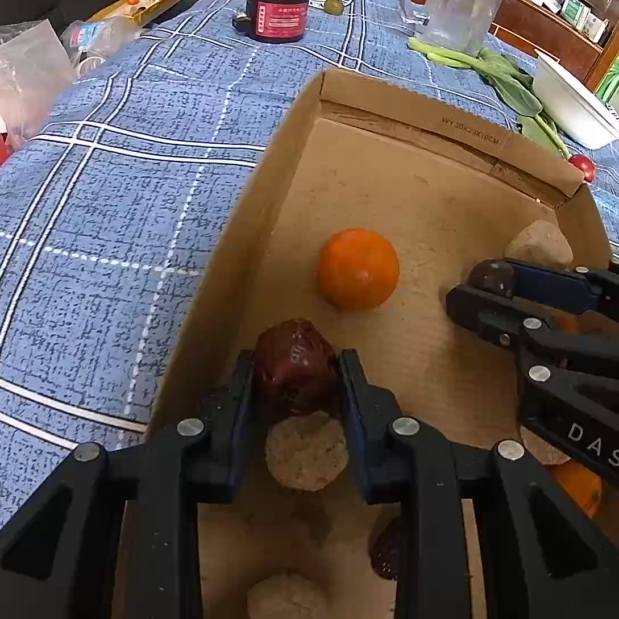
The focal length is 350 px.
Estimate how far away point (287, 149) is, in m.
0.164
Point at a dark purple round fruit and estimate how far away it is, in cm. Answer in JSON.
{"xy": [295, 373], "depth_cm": 9.9}
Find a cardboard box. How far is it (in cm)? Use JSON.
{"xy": [393, 161], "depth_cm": 20.3}
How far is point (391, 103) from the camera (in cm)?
19.4
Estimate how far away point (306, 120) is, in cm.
18.6
